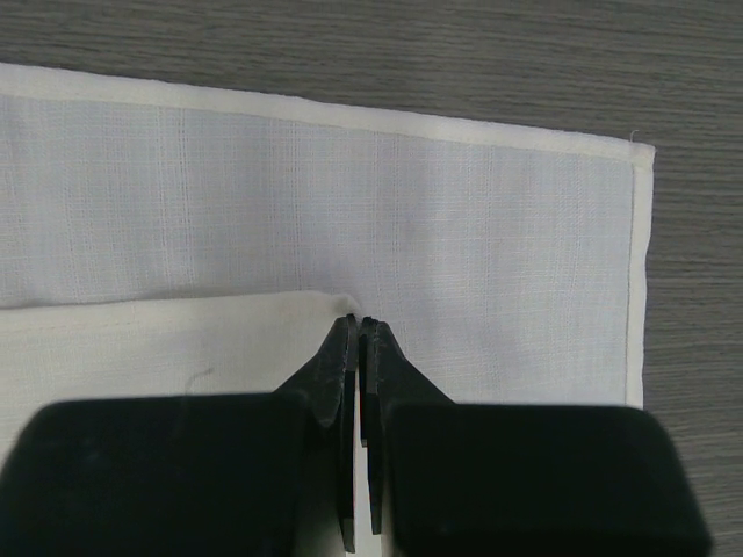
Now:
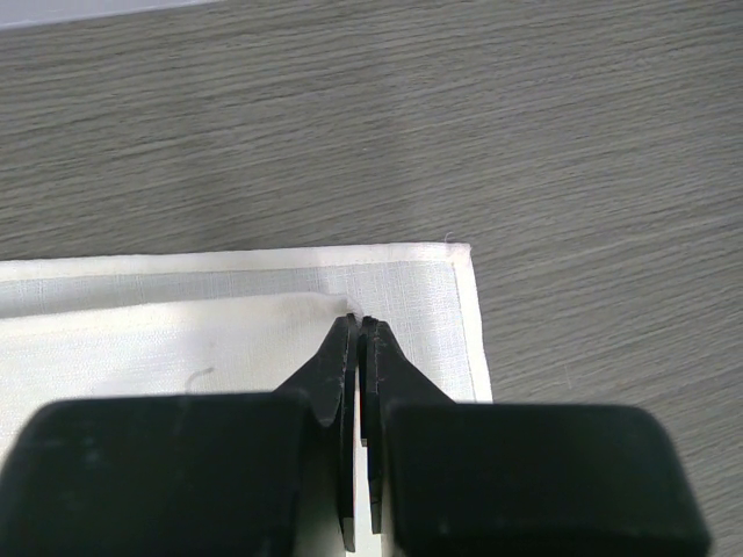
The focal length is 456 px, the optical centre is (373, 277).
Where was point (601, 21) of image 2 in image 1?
out of view
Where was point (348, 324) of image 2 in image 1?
on the gripper
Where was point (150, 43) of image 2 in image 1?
out of view
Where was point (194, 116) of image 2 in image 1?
out of view
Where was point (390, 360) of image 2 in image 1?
on the gripper
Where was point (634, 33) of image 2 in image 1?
out of view
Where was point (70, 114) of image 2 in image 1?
out of view
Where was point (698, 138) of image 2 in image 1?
out of view
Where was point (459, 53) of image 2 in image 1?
out of view
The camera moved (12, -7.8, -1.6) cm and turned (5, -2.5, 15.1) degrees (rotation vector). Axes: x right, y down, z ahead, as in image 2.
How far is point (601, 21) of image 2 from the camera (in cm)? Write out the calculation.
In image 1: out of view, so can't triangulate
Estimated depth ~ 22.9 cm
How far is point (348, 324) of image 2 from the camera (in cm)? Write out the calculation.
In image 1: it moves with the camera, so can't triangulate
Estimated depth ~ 13.7 cm
